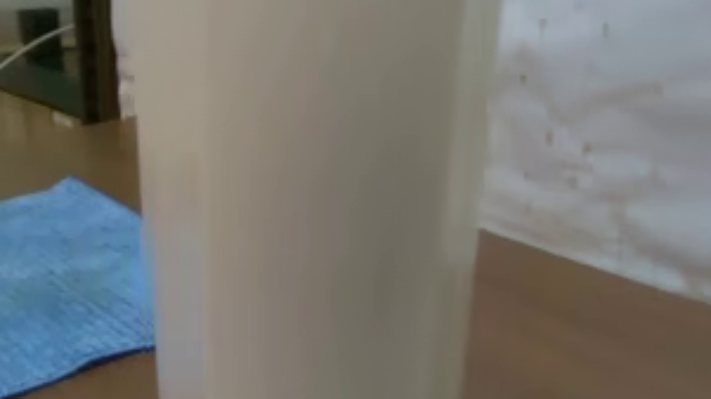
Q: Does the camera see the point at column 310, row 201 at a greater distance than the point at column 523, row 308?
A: No.
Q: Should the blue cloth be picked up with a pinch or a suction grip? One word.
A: Pinch
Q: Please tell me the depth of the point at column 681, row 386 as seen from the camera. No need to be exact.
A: 41 cm.
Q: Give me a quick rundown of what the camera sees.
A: A big, blurry, off-white upright object fills the middle of the view, very close to the camera. Part of a blue cloth lies to its left, with a dark-framed object behind it at the top left. On the right is a whitish backdrop with brownish spots and smudges.
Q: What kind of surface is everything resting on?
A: It's a plain brown surface, probably a tabletop.
